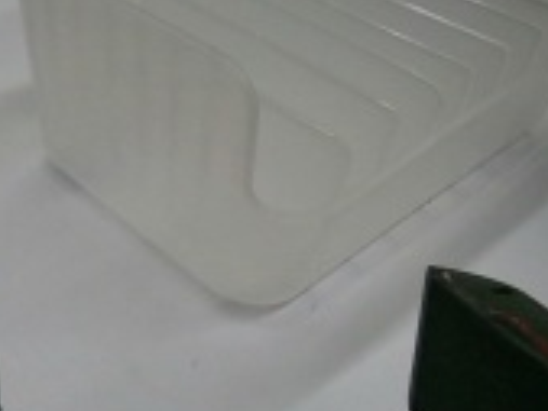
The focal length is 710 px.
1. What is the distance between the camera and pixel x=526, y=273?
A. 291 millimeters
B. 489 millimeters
A.
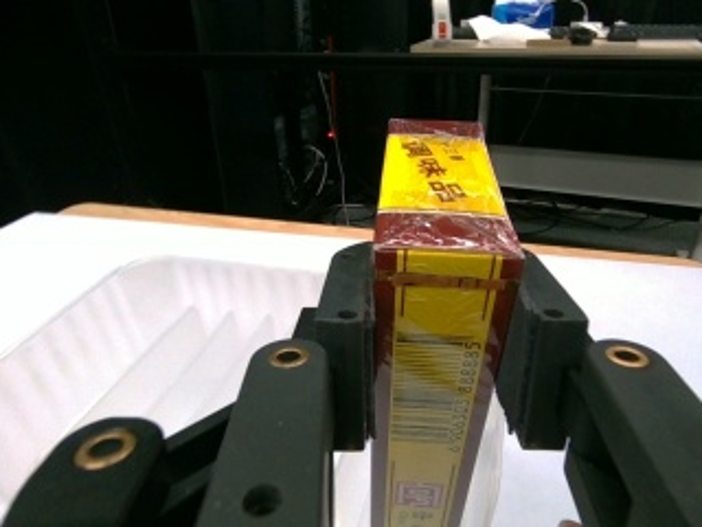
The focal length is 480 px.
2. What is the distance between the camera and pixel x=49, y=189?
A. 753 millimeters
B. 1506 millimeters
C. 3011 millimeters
B.
